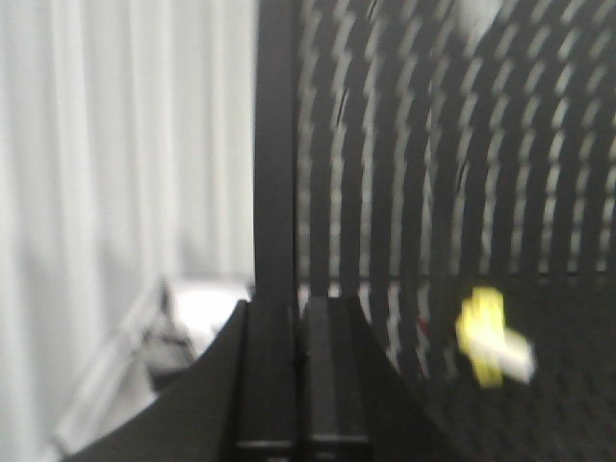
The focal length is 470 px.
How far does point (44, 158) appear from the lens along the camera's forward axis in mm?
916

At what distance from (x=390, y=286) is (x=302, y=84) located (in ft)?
0.367

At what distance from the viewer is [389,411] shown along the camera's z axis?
74mm

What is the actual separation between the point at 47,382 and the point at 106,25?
2.343 feet

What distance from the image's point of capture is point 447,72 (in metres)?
0.233

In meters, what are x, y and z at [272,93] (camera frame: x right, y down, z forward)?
(-0.012, -0.057, 0.229)

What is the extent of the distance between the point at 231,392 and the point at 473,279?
20.4cm

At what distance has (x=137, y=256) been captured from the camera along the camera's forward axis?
37.89 inches

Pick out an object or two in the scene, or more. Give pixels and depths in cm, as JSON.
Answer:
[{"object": "white curtain", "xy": [116, 193], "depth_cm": 93.7}]

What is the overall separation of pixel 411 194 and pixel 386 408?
0.176m

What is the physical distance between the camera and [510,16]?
0.232 meters

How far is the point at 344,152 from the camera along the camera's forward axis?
0.769 feet

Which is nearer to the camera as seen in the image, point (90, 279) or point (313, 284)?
point (313, 284)

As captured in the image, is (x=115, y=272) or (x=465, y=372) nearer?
(x=465, y=372)

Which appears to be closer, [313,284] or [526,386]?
[313,284]

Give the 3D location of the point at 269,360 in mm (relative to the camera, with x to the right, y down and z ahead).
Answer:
(-5, 28, 90)

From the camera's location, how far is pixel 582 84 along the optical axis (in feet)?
0.790

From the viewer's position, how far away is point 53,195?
928 millimetres
